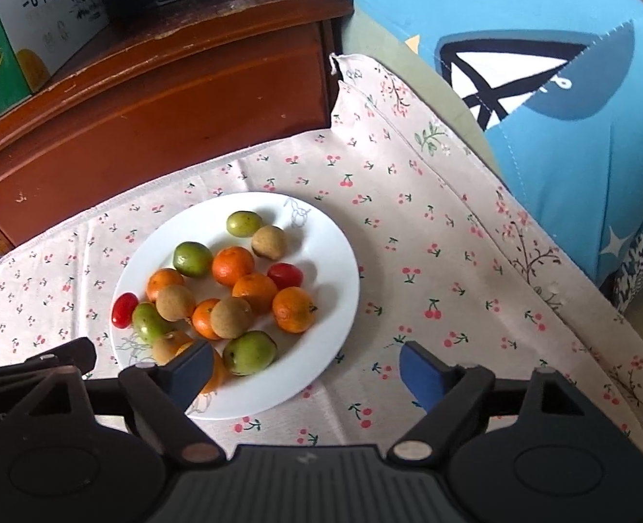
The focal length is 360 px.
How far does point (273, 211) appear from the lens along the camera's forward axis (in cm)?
31.8

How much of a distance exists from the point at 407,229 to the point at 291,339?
14.0 centimetres

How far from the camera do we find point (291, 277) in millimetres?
265

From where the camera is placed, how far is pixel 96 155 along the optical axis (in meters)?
0.312

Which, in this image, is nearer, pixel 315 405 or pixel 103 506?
pixel 103 506

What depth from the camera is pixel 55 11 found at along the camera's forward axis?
0.803 feet

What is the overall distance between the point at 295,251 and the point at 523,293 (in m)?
0.181

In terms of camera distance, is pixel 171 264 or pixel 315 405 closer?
pixel 315 405

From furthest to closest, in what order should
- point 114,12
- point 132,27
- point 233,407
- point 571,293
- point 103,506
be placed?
point 114,12, point 132,27, point 233,407, point 571,293, point 103,506

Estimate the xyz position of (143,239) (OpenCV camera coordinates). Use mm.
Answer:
(-178, -22, 328)

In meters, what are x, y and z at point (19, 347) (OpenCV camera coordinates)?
(-0.307, 0.089, 0.263)

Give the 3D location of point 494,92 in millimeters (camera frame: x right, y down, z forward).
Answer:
(101, -97, 174)

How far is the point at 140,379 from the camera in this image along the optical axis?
0.256 ft

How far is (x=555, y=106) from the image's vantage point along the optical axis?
0.139 m

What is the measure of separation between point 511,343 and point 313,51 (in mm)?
327

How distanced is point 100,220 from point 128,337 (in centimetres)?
17.6

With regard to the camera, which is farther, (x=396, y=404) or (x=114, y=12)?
(x=114, y=12)

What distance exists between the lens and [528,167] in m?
0.173

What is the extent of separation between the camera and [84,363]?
14.8 centimetres

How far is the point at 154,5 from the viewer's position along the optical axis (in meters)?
0.395

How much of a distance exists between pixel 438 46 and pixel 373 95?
110 mm

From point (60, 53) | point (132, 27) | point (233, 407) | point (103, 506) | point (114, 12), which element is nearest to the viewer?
point (103, 506)

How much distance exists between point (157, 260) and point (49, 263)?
166 millimetres
